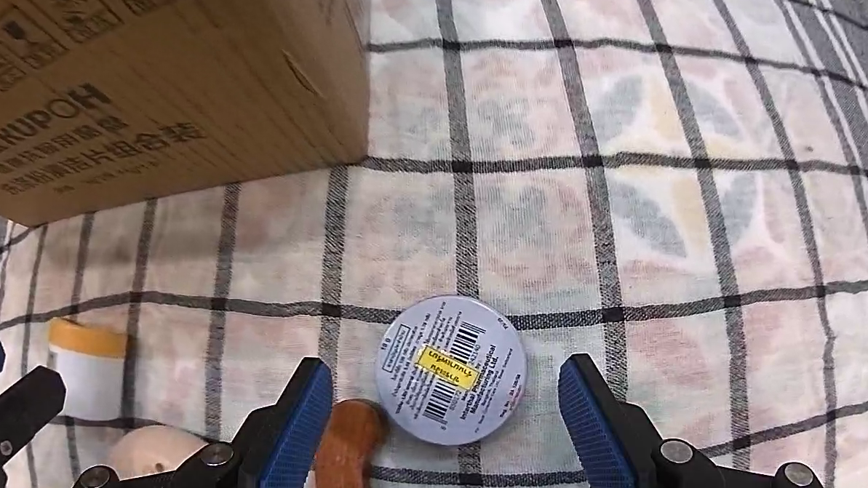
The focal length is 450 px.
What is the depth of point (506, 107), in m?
0.180
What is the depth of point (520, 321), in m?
0.158
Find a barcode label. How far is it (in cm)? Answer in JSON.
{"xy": [454, 371], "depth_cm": 13.9}
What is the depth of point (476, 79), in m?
0.184
